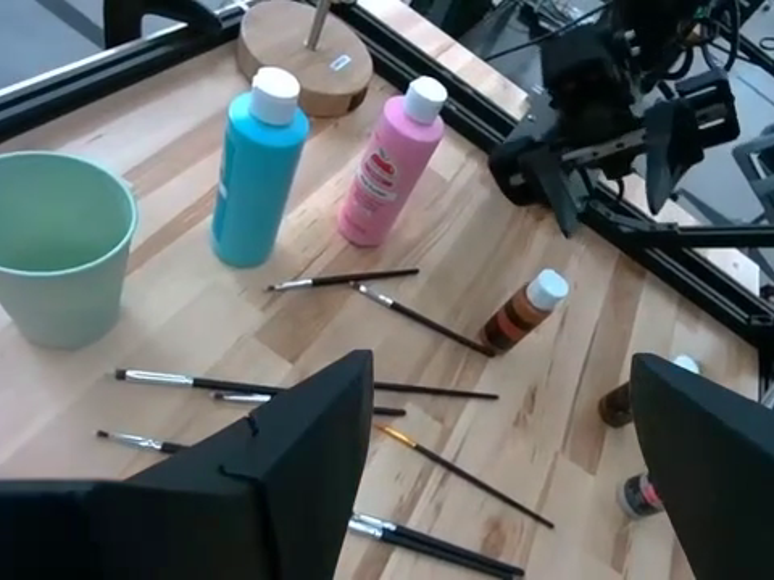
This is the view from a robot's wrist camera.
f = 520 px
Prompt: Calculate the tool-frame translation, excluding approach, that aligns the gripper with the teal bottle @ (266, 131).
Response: Left by 12.8 cm and up by 4.0 cm.

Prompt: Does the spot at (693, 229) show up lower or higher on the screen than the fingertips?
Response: Higher.

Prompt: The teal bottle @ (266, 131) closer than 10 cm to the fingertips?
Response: No.

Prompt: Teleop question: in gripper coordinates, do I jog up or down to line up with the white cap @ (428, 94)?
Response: Up.

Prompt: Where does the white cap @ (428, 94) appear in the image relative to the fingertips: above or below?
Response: Above.

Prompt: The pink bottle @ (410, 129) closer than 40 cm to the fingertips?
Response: Yes.

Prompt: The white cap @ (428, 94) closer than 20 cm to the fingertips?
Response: No.

